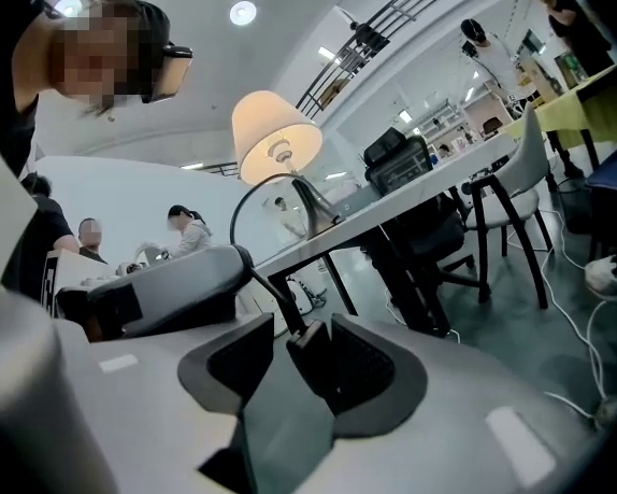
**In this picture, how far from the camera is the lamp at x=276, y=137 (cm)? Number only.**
31.0

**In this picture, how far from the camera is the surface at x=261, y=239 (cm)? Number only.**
224.1

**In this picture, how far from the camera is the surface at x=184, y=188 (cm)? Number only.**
177.2

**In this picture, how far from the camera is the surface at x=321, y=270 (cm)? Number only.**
236.9

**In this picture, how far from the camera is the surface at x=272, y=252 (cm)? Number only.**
225.7

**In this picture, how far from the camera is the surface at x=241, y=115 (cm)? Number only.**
27.5

